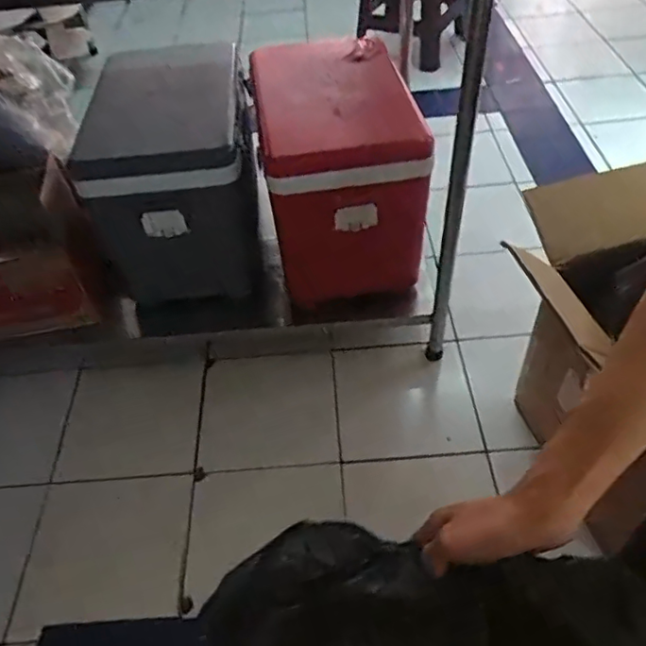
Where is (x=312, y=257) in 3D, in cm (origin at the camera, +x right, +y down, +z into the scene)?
(-2.1, -13.0, 117.4)

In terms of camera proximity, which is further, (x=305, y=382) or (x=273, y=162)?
(x=305, y=382)

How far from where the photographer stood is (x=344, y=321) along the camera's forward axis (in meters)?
1.355

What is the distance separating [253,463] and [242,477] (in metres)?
0.036

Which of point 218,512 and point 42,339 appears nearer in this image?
point 218,512

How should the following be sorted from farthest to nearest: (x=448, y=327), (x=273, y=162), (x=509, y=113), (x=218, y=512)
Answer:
(x=509, y=113), (x=448, y=327), (x=218, y=512), (x=273, y=162)

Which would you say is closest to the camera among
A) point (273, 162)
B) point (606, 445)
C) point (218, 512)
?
point (606, 445)

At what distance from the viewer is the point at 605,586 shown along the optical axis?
43.9 cm

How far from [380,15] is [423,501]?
2.233 meters

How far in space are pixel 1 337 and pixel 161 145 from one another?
0.587m

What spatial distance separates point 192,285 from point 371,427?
52.7 cm

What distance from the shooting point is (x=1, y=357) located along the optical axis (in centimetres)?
128.2

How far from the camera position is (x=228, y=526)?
1.215 metres

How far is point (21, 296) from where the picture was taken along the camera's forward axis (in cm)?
125.8

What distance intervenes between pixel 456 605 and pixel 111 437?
1080 millimetres

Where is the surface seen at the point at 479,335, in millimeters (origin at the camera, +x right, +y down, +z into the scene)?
(362, 29, 1372)

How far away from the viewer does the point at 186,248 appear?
4.222 feet

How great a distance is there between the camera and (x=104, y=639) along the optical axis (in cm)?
100.3

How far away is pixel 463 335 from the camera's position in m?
1.367

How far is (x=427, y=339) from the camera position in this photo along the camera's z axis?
1.359 meters

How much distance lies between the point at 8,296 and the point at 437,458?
96.3 centimetres

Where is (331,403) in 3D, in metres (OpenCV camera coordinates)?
(0.020, 0.180, 1.319)

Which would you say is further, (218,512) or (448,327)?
(448,327)
